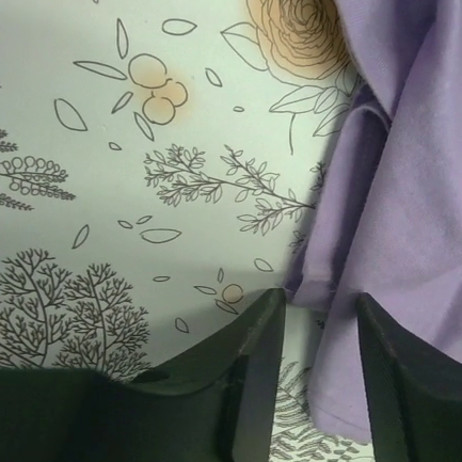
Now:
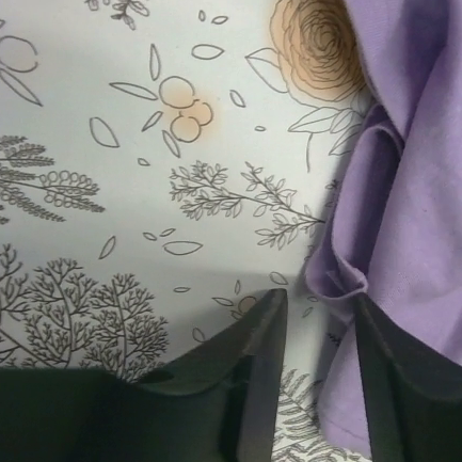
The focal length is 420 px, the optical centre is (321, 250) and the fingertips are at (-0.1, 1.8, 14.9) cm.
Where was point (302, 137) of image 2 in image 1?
[284, 117]
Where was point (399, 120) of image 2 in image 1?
[385, 98]
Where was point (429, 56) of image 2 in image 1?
[419, 29]
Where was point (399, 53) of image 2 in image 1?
[386, 27]
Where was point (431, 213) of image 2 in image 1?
[418, 196]
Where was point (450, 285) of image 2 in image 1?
[440, 269]
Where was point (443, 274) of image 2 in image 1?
[432, 258]
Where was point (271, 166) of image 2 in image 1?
[252, 149]
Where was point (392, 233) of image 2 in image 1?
[376, 217]
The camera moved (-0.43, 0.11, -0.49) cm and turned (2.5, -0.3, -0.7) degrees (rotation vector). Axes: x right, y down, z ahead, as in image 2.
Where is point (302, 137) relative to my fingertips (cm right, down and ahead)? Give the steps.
In image 1: (284, 117)
Lens distortion: small
With the camera's turn undone = (284, 117) rotated by (-2.5, 0.3, 0.7) degrees = (288, 137)
Shift in x = 288 − 302 = -14 px
Pixels from centre = 288 − 321 = -33 px
Depth = (focal length × move right − pixels from centre × move ahead) ÷ shift = (420 × (-0.43) − (-33) × (-0.49)) ÷ (-14) = (-180.6 − 16.17) ÷ (-14) = -196.77 ÷ (-14) = 14.1 cm
Right of the camera = (x − centre x) × depth ÷ focal length = (302 − 321) × 14.1 ÷ 420 = -0.6 cm
Down from the camera = (y − centre y) × depth ÷ focal length = (137 − 250) × 14.1 ÷ 420 = -3.8 cm
Offset = (right, down, depth) − fingertips = (-0.6, -3.8, 14.1) − (-0.1, 1.8, 14.9) = (-0.5, -5.6, -0.8) cm
Would the fingertips close on that exact spot? no
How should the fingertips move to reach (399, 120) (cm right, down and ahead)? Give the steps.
In image 1: (385, 98)
Lens distortion: small, but the parallax is too slight for a reliable depth
Depth by eye ≈ 13.6 cm
Right of the camera = (x − centre x) × depth ÷ focal length = (399 − 321) × 13.6 ÷ 420 = 2.5 cm
Down from the camera = (y − centre y) × depth ÷ focal length = (120 − 250) × 13.6 ÷ 420 = -4.2 cm
Offset = (right, down, depth) − fingertips = (2.5, -4.2, 13.6) − (-0.1, 1.8, 14.9) = (2.6, -6.0, -1.3) cm
Would the fingertips close on that exact spot? no
